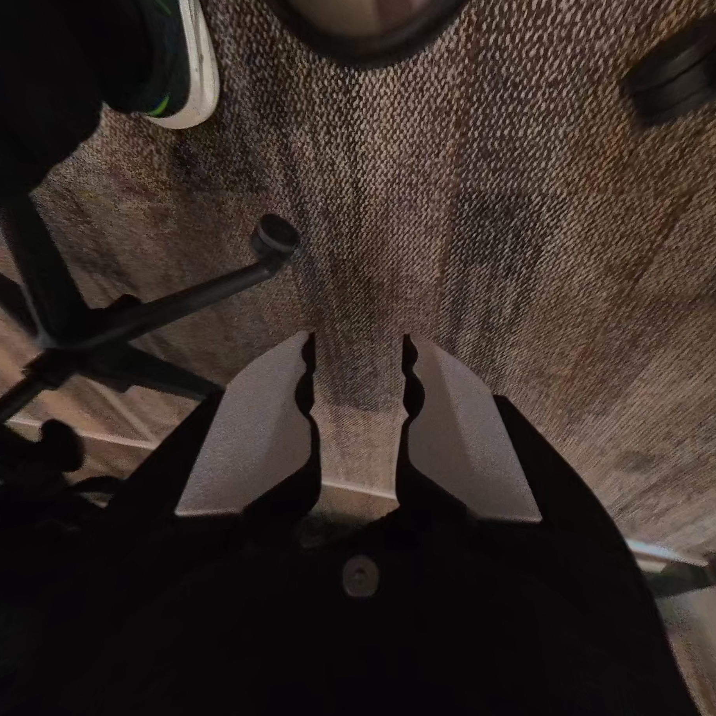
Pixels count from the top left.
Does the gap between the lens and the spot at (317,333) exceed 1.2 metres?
No.
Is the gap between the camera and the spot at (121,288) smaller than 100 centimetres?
Yes.
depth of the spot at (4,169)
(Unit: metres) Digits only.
0.221
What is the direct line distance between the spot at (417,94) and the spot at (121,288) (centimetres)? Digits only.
66.4
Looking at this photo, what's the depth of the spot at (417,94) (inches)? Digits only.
13.1
